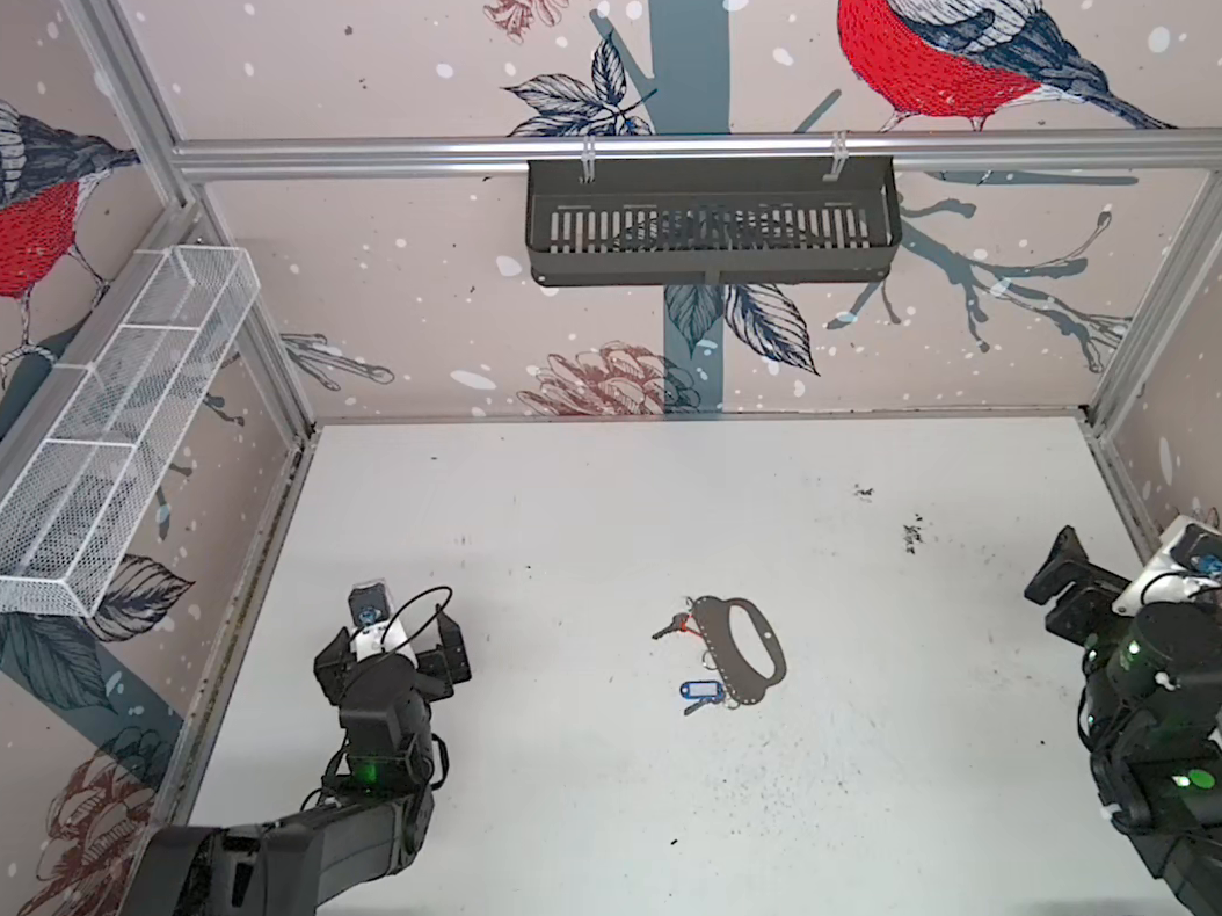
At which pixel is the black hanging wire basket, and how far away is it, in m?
(654, 222), 1.107 m
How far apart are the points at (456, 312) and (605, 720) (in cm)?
58.5
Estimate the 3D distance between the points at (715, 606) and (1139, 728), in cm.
52.4
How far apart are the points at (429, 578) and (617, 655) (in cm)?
27.3
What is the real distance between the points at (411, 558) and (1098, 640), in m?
0.790
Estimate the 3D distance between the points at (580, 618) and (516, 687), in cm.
11.1
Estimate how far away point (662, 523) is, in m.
1.125
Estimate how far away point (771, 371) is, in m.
1.249
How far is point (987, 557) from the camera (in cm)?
108.2
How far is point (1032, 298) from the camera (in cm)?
115.0
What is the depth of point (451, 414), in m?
1.302
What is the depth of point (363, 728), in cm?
67.7
